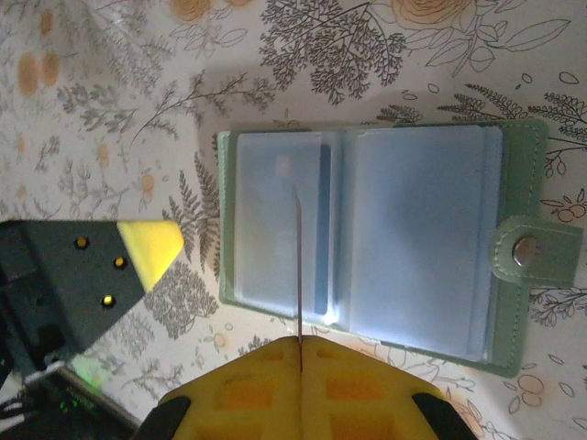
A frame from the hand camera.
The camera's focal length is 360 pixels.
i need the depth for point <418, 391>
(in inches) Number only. 2.5
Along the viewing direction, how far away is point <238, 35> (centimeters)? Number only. 20.5
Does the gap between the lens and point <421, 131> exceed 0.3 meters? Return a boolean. false
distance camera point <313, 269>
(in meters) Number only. 0.180
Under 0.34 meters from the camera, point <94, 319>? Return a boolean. true
